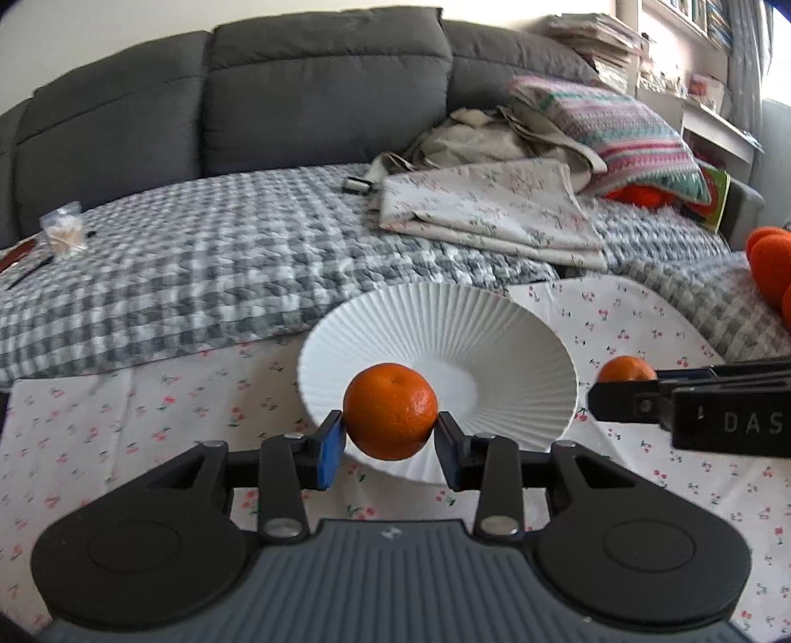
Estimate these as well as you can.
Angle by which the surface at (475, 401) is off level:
13°
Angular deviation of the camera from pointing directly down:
51°
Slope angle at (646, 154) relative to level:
37°
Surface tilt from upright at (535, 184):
44°
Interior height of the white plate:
3.7 cm
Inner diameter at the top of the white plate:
20.1 cm
